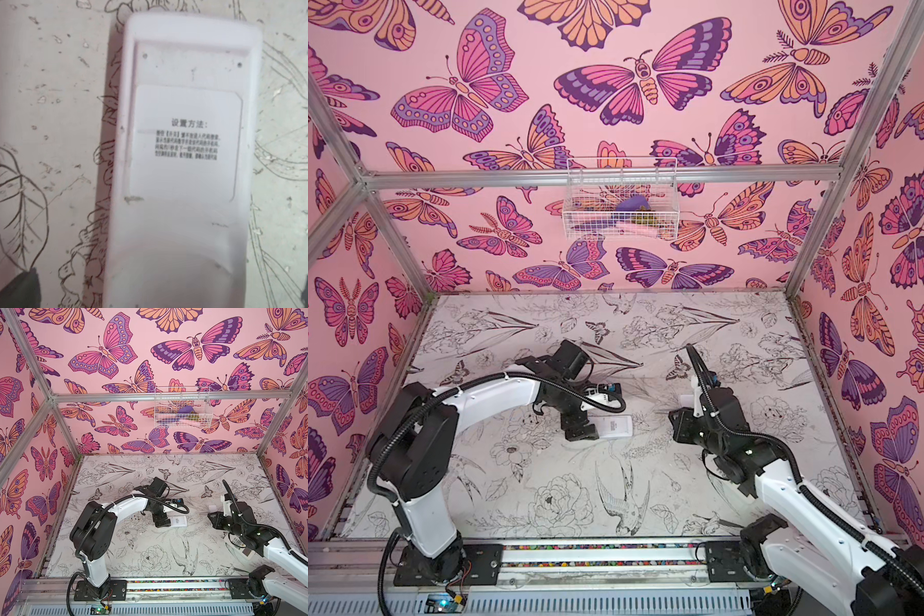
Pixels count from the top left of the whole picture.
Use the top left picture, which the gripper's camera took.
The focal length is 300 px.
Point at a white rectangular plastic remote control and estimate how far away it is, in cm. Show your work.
Location: (184, 184)
Endpoints: (111, 201), (249, 211)
Apparent size = √((249 − 111)² + (211 − 201)²) = 138 px
True size ≈ 5.4 cm
Depth = focal length × true size ÷ apparent size = 300 × 5.4 ÷ 138 = 11.7 cm
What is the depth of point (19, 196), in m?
0.13
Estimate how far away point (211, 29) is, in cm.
11.4
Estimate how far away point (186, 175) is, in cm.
11.7
